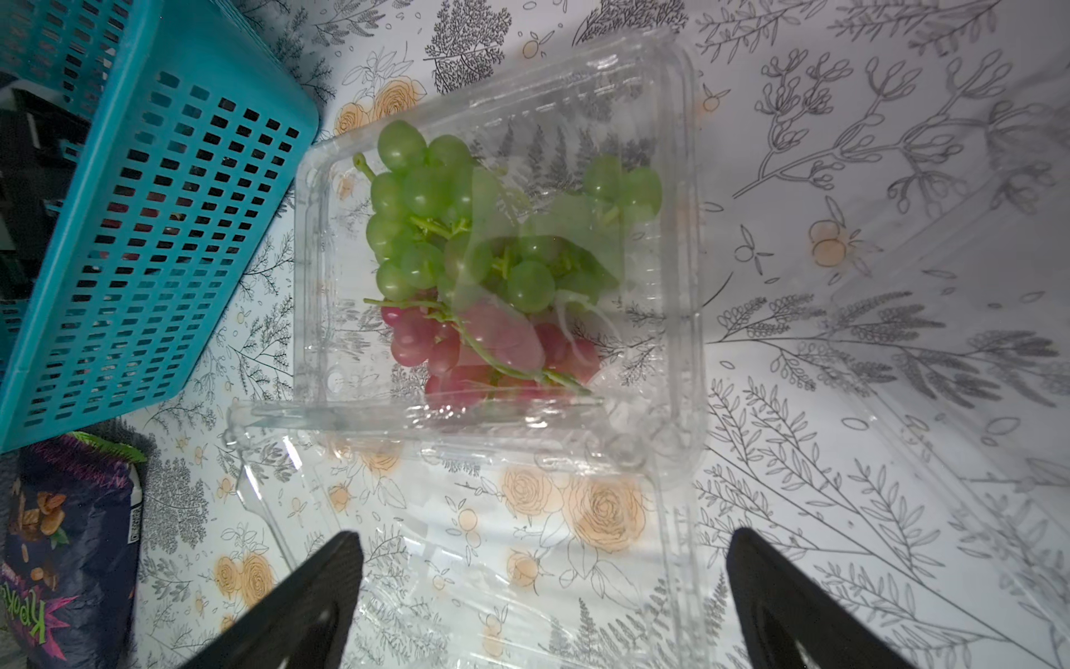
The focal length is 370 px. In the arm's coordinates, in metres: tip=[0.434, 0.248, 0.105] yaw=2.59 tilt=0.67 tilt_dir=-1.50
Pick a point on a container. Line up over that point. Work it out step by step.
Container: pixel (514, 498)
Where the gripper would land: (622, 465)
Gap right in the image ≈ -0.058 m
Gap up in the image ≈ -0.023 m
Image right, in the arm's axes = (cos(yaw), sin(yaw)) = (cos(2.59), sin(2.59)) = (-0.852, 0.524)
Image up, in the arm's axes = (-sin(yaw), cos(yaw)) = (-0.524, -0.852)
Move = gap right × image right + gap up × image up = -0.058 × (-0.852, 0.524) + (-0.023) × (-0.524, -0.852) = (0.061, -0.011) m
Target = tip + move = (0.434, 0.248) + (0.061, -0.011) = (0.495, 0.237) m
Length of the move = √(0.061² + (-0.011)²) = 0.062 m
Lined up to begin with (within 0.02 m)? 0.062 ≥ 0.02, so no
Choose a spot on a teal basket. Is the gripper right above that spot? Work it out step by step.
Teal basket: pixel (206, 119)
Where the gripper would land: (622, 465)
Gap right in the image ≈ -0.211 m
Gap up in the image ≈ 0.169 m
Image right, in the arm's axes = (cos(yaw), sin(yaw)) = (cos(2.59), sin(2.59)) = (-0.852, 0.524)
Image up, in the arm's axes = (-sin(yaw), cos(yaw)) = (-0.524, -0.852)
Move = gap right × image right + gap up × image up = -0.211 × (-0.852, 0.524) + 0.169 × (-0.524, -0.852) = (0.091, -0.255) m
Target = tip + move = (0.434, 0.248) + (0.091, -0.255) = (0.525, -0.007) m
Length of the move = √(0.091² + (-0.255)²) = 0.271 m
Lined up (within 0.02 m)? 0.271 ≥ 0.02, so no
